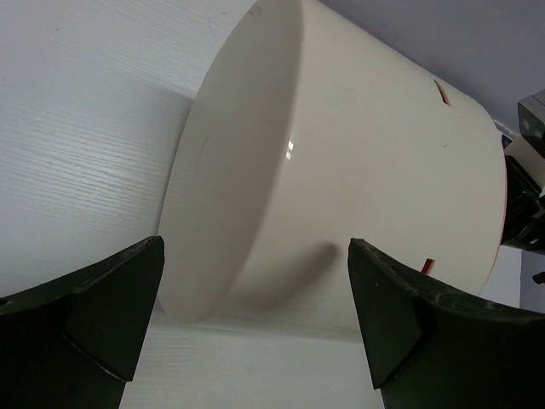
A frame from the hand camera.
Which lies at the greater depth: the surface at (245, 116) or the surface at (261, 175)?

The surface at (245, 116)

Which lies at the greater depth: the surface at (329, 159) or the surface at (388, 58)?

The surface at (388, 58)

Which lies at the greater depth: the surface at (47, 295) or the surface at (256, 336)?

The surface at (256, 336)

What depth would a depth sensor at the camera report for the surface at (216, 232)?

Roughly 18.4 cm

